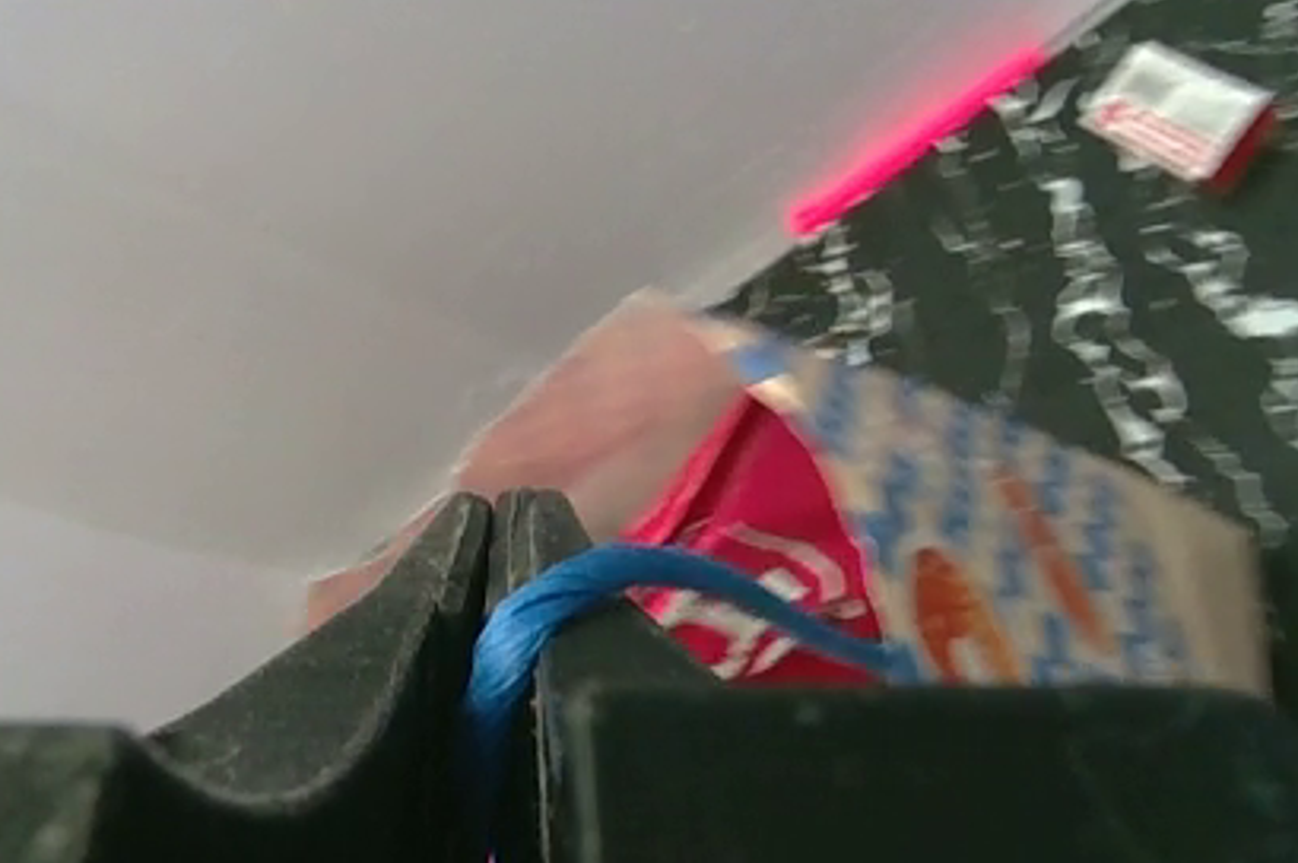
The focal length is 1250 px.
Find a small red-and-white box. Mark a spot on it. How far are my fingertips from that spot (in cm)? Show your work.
Where the fingertips would meet: at (496, 511), depth ≈ 14.9 cm
Small red-and-white box: at (1166, 106), depth ≈ 48.5 cm
Forward = object depth − fingertip depth = 48.5 − 14.9 = 33.6 cm
Right of the fingertips ≈ 24.4 cm
Down from the fingertips ≈ -12.0 cm
Straight-line distance = √(forward² + right² + down²) = √(33.6² + 24.4² + (-12.0)²) = 43.2 cm
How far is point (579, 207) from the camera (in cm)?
68.9
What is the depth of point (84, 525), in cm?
98.9
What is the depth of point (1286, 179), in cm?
44.8
